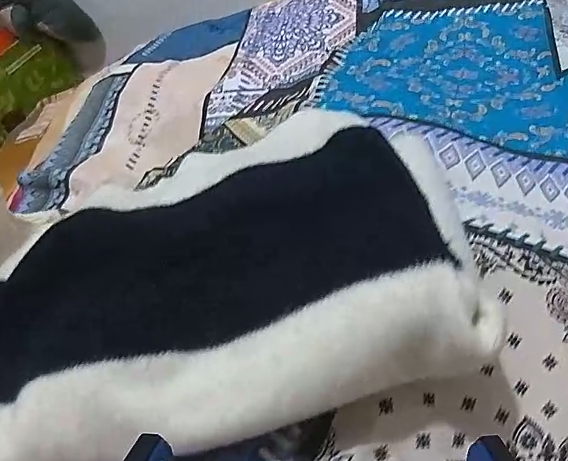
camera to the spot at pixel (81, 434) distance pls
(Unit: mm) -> 172
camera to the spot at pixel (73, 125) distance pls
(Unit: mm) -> 655
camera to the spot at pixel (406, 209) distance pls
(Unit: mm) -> 185
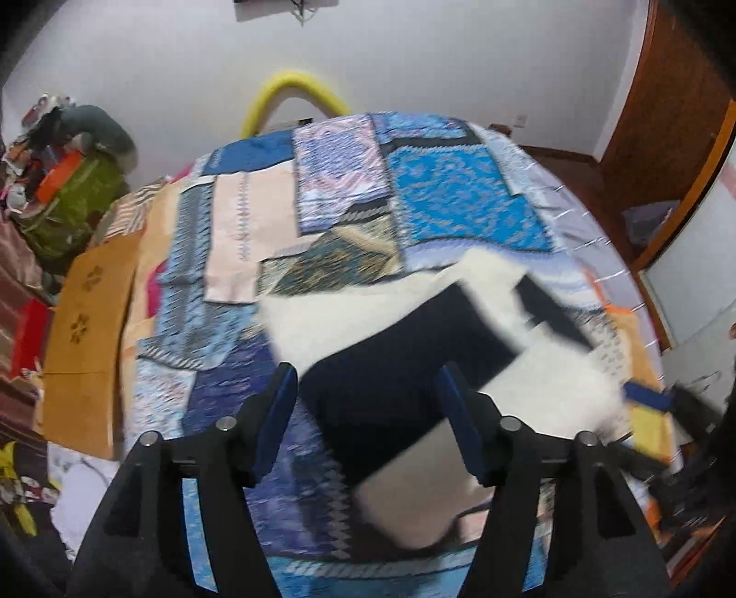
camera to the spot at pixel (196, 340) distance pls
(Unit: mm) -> 348
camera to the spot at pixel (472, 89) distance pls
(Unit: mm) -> 1109
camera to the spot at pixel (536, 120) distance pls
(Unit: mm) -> 1282
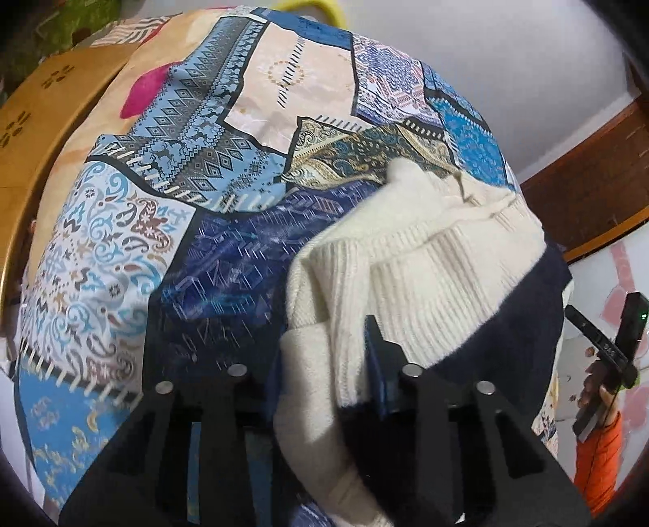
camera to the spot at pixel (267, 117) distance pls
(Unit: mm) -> 247
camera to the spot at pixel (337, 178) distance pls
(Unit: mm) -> 227
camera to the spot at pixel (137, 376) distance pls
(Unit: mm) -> 100
